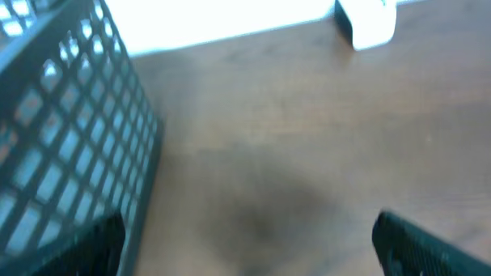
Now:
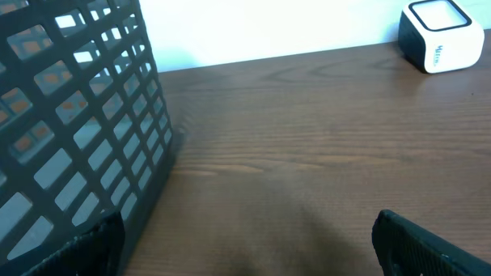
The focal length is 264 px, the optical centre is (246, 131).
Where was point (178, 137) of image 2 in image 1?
[161, 123]
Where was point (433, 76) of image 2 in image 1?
[359, 51]
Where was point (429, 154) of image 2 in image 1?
[350, 119]
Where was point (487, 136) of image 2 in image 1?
[390, 101]
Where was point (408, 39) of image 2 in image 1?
[341, 18]
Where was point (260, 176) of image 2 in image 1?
[231, 149]
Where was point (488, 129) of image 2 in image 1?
[391, 96]
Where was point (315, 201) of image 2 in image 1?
[272, 163]
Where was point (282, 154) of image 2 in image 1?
[246, 130]
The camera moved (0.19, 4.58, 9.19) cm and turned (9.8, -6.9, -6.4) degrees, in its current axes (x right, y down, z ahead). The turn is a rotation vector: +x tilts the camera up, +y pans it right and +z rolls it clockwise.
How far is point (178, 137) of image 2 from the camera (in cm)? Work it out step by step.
Match in image 1: (161, 123)
Lens distortion: small
Corrected for the turn = (161, 123) rotated by (-9.8, 6.9, 6.4) degrees = (193, 160)
Parallax in y = 160 - 137 = 23 px
Pixels from centre = 160 - 131 = 29 px
Depth = (focal length * move down - pixels from centre * move ahead) / parallax = (264 * 4.58 - 29 * 9.19) / 23 = (1209.12 - 266.51) / 23 = 942.61 / 23 = 41.0 cm
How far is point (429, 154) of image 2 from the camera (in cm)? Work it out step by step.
Match in image 1: (350, 119)
Lens distortion: small
Corrected for the turn = (350, 119) rotated by (-9.8, 6.9, 6.4) degrees = (388, 179)
Parallax in x = 388 - 429 = -41 px
Pixels from centre = 388 - 246 = 142 px
Depth = (focal length * move right - pixels from centre * move ahead) / parallax = (264 * 0.19 - 142 * 9.19) / (-41) = (50.16 - 1304.98) / (-41) = -1254.82 / (-41) = 30.6 cm
